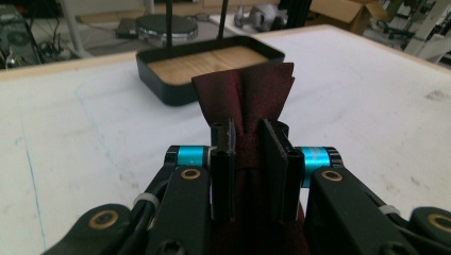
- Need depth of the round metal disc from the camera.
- 108.1 cm.
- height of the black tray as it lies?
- It stands 3.1 cm high.
